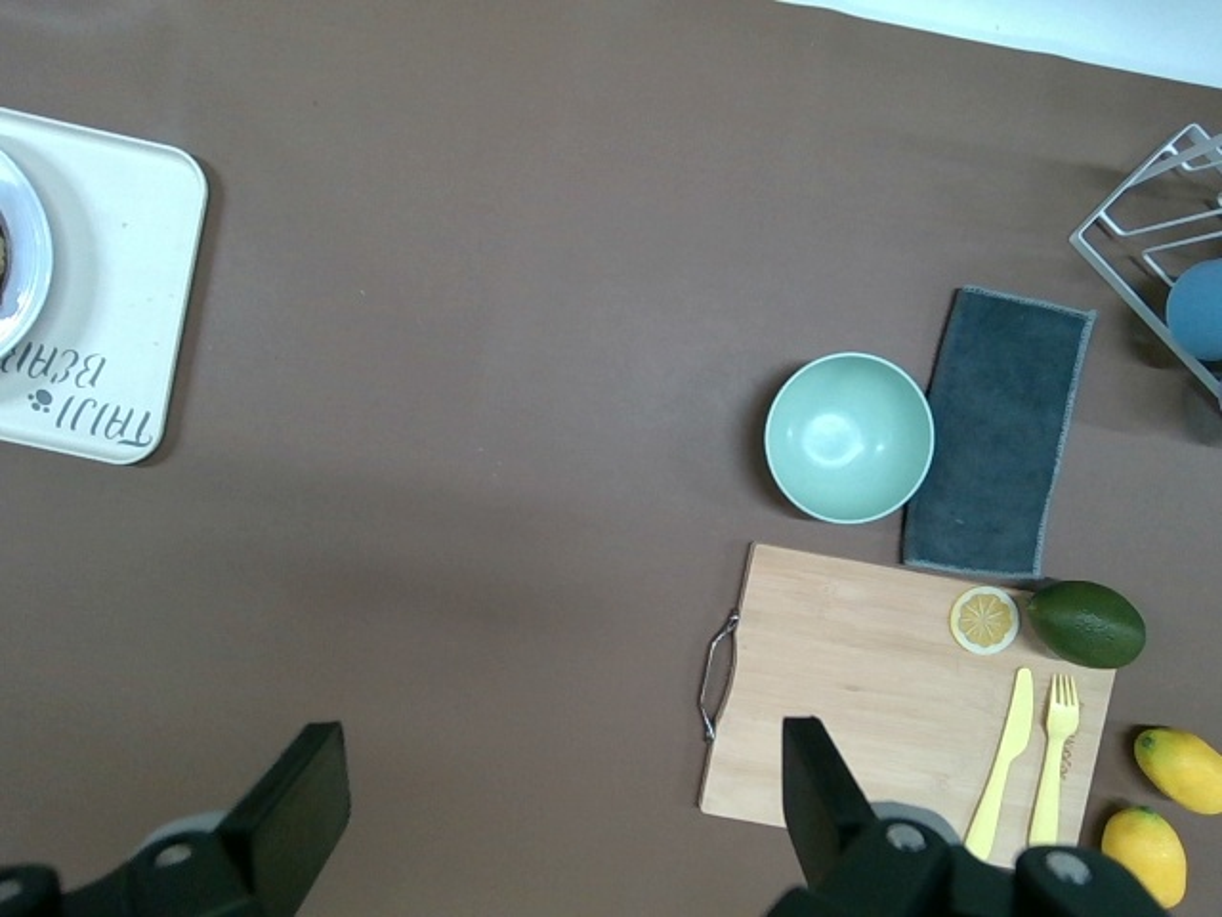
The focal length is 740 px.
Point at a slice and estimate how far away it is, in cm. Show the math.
Position in the image: (982, 612)
Opposite edges: (951, 620), (1018, 620)
Size in the image = 1018 - 951 = 67 px
Real size: about 5.7 cm
Distance from the camera = focal length * real size / size in the image = 740 * 5.7 / 67 = 63.0 cm
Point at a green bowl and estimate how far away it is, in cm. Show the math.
Position in the image: (850, 421)
Opposite edges: (764, 438), (934, 438)
Size in the image = 934 - 764 = 170 px
Real size: about 13.3 cm
Distance from the camera = focal length * real size / size in the image = 740 * 13.3 / 170 = 57.9 cm
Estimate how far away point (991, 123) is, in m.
0.616
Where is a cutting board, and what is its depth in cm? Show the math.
Position in the image: (846, 644)
Opposite edges: (732, 677), (1098, 745)
Size in the image = sqrt((1098 - 732)^2 + (745 - 677)^2) = 372 px
Real size: about 32.5 cm
Distance from the camera = focal length * real size / size in the image = 740 * 32.5 / 372 = 64.7 cm
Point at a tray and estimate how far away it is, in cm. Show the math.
Position in the image: (86, 381)
Opposite edges: (48, 449), (108, 132)
Size in the image = sqrt((108 - 48)^2 + (449 - 132)^2) = 323 px
Real size: about 26.7 cm
Distance from the camera = focal length * real size / size in the image = 740 * 26.7 / 323 = 61.2 cm
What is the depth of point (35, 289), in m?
0.606
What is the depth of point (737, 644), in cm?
62.3
